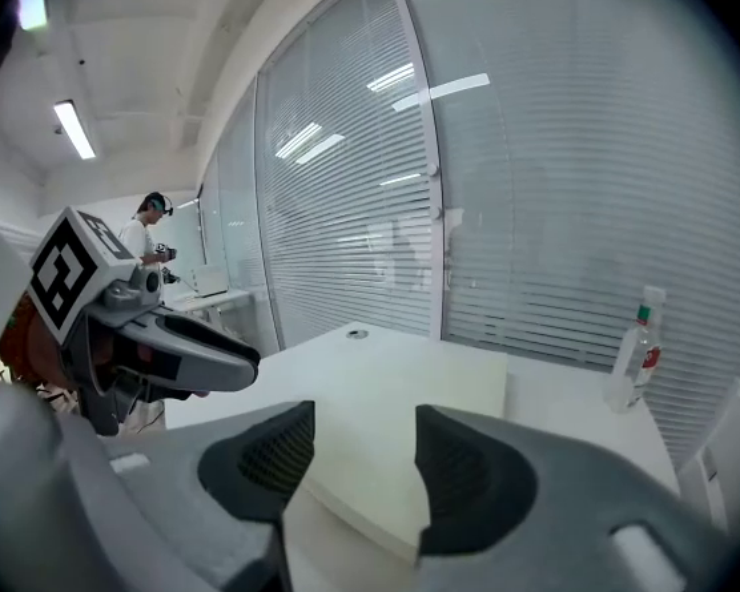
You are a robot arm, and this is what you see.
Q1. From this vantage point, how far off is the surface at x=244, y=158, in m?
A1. Approx. 1.159m

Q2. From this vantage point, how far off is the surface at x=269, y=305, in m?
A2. Approx. 1.247m

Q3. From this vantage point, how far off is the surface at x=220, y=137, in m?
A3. Approx. 1.526m

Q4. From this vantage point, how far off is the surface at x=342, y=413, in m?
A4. Approx. 0.263m

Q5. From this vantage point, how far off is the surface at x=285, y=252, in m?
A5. Approx. 1.001m

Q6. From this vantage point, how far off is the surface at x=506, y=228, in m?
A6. Approx. 0.405m

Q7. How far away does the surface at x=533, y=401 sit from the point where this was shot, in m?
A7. Approx. 0.276m

